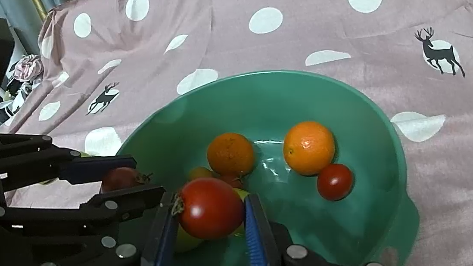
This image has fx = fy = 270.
Q1. If the only one of the bright red tomato at (335,180) and the bigger tomato at (213,210) left unmoved is the one nearest the lens, is the bigger tomato at (213,210) left unmoved?
A1. yes

Q2. Which of the two gets the larger horizontal pixel coordinate, the bigger tomato at (213,210) or the bright red tomato at (335,180)?
A2. the bright red tomato

Q3. Pick the item nearer the photo's right edge: the bright red tomato at (335,180) or the bigger tomato at (213,210)?
A3. the bright red tomato

